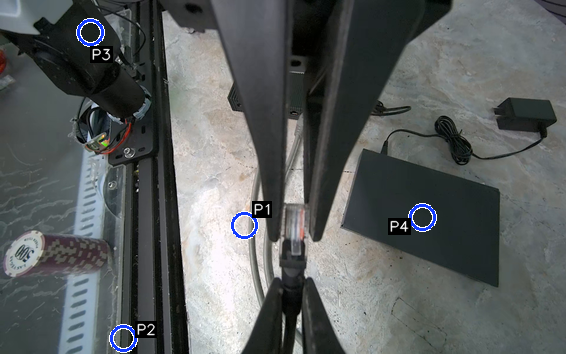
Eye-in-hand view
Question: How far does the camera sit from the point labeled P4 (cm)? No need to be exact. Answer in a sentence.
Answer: By my estimate, the point labeled P4 is 23 centimeters from the camera.

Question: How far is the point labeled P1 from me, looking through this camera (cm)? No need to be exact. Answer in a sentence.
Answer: The point labeled P1 is at a depth of 26 centimeters.

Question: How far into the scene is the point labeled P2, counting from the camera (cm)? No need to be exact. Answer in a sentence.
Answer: The point labeled P2 appears at a camera distance of 22 centimeters.

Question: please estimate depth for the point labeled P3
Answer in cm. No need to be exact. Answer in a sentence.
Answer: The point labeled P3 lies at roughly 23 centimeters from the camera.

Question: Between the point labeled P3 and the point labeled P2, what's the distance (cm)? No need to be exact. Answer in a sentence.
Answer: distance from the point labeled P3 to the point labeled P2 is roughly 33 centimeters

